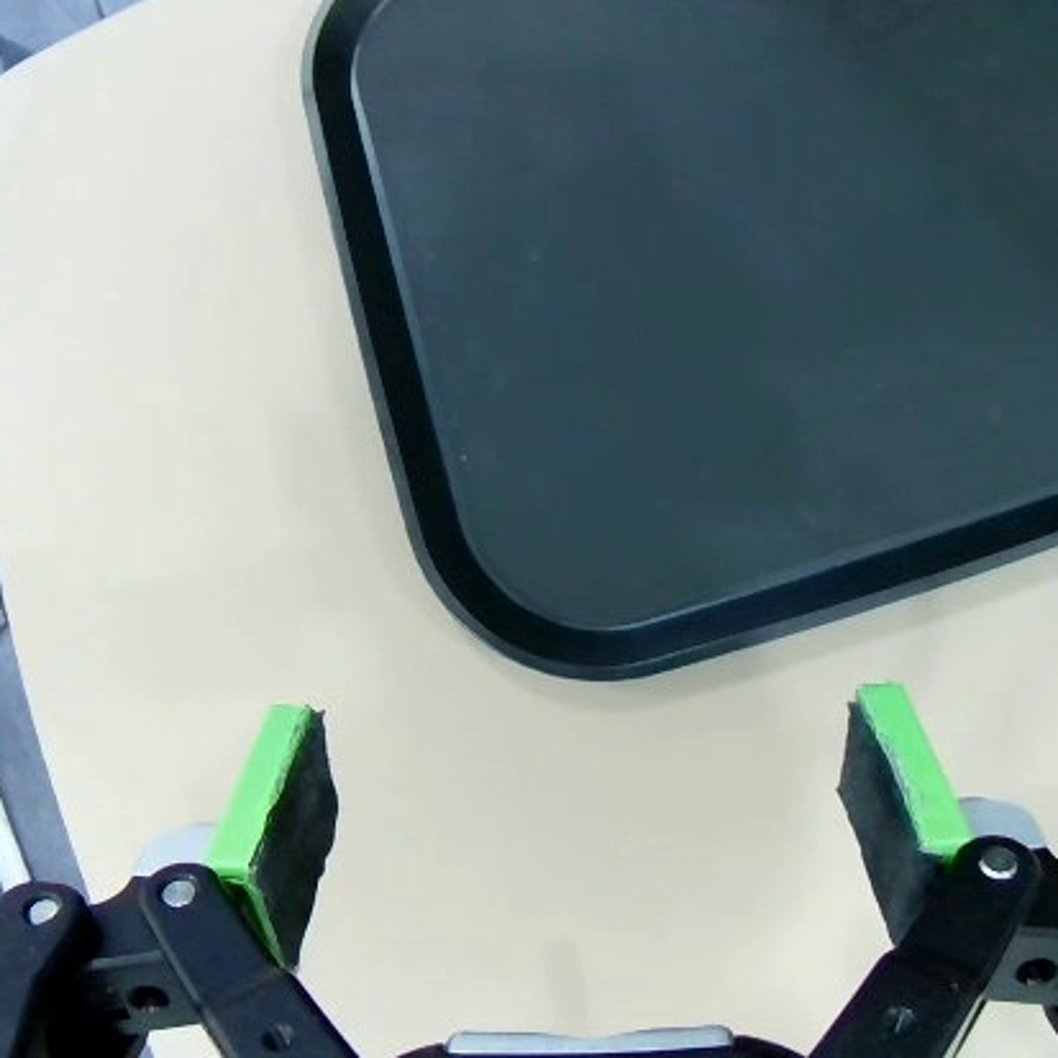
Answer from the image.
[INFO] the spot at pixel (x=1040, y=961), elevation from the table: 18.8cm
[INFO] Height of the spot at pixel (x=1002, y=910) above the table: 19.6cm
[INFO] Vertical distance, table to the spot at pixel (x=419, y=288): 0.0cm
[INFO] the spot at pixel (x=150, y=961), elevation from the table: 19.2cm
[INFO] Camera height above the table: 28.3cm
